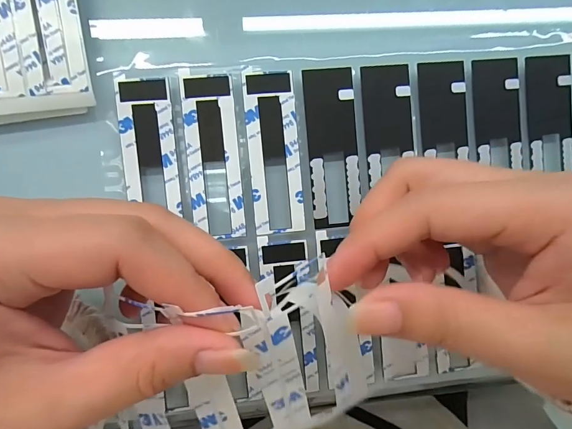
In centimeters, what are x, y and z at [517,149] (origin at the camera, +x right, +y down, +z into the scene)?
(13.5, -3.8, 20.6)

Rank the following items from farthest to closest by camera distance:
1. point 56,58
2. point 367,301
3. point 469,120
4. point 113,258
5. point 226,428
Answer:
1. point 469,120
2. point 56,58
3. point 226,428
4. point 367,301
5. point 113,258

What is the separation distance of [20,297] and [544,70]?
0.270 m

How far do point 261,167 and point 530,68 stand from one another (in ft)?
0.547

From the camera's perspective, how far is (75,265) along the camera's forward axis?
91 mm

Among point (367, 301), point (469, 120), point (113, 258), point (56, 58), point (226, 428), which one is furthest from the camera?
point (469, 120)

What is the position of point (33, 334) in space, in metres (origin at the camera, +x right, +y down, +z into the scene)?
(-0.072, 0.034, 0.100)

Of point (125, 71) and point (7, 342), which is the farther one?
point (125, 71)

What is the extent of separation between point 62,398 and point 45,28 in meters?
0.170

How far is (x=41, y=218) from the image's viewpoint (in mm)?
101

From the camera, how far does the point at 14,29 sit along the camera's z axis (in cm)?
16.9

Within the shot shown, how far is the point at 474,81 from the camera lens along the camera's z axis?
0.666 ft

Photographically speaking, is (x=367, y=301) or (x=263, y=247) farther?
(x=263, y=247)

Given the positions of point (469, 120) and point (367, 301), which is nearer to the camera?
point (367, 301)

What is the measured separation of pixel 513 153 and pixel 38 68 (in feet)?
0.846

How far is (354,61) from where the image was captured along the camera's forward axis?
0.195 m

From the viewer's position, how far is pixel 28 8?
0.170m

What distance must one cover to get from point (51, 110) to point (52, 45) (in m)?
0.031

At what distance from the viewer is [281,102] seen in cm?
19.1

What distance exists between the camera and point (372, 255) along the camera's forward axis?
12.4 cm

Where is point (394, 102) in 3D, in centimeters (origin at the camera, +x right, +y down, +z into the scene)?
(12.6, -13.0, 41.3)

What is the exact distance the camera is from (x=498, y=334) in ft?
0.343

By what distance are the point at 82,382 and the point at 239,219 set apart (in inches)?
4.25
